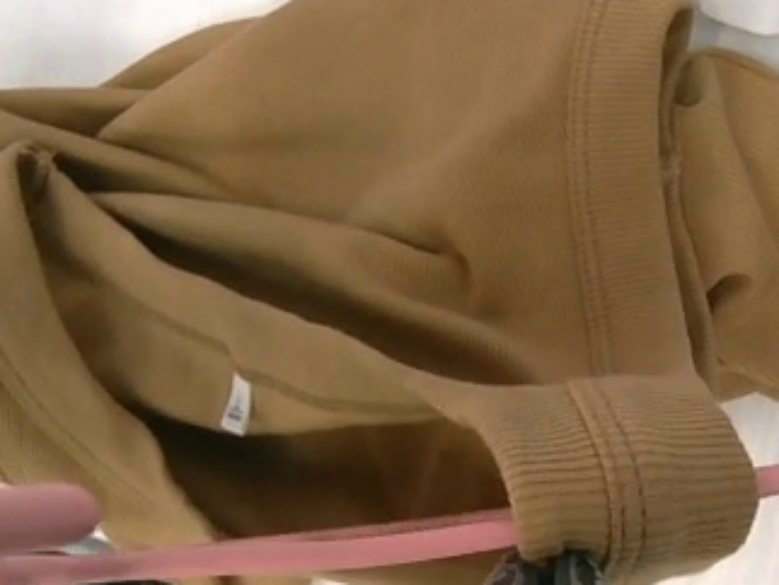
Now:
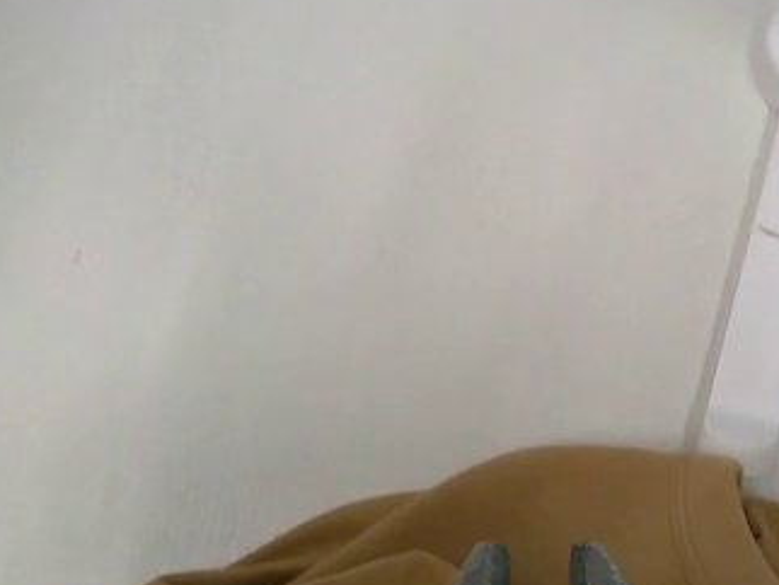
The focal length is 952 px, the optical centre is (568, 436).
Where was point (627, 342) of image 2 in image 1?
out of view
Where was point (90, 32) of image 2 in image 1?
out of view
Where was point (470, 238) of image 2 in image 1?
out of view
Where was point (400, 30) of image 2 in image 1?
out of view
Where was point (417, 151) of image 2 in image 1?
out of view
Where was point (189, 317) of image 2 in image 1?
out of view
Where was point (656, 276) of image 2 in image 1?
out of view
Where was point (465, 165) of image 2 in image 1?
out of view
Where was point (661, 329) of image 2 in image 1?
out of view
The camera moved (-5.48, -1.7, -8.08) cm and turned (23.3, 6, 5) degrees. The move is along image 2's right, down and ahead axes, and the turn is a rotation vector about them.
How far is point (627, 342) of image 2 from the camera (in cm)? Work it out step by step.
Match in image 1: out of view, so can't triangulate
Depth ≈ 39.1 cm
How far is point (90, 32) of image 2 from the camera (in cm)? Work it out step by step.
Match in image 1: out of view, so can't triangulate
Depth ≈ 45.9 cm
